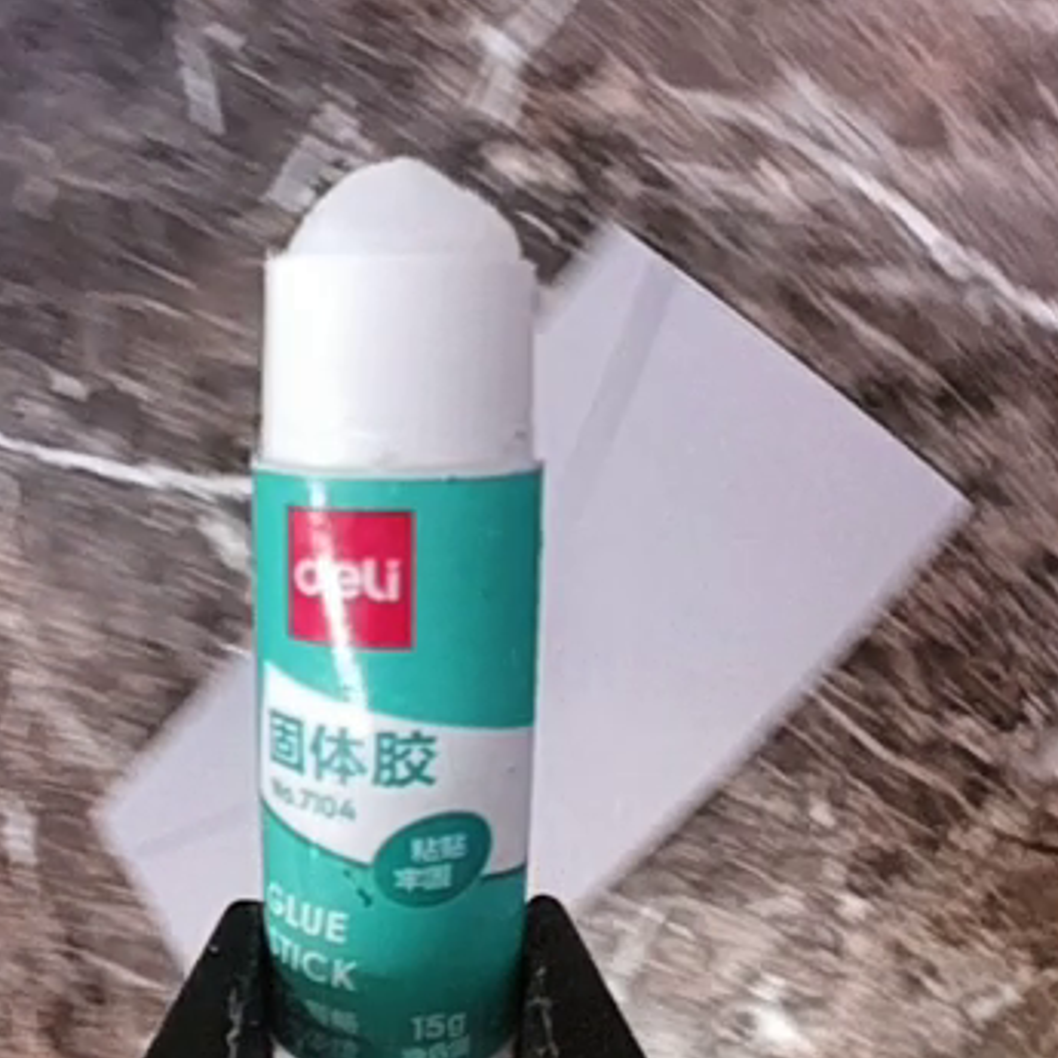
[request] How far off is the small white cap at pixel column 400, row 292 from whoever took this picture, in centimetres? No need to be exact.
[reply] 7 cm
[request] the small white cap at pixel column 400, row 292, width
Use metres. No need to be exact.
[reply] 0.02 m
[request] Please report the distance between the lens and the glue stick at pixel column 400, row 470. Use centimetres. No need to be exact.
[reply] 7 cm
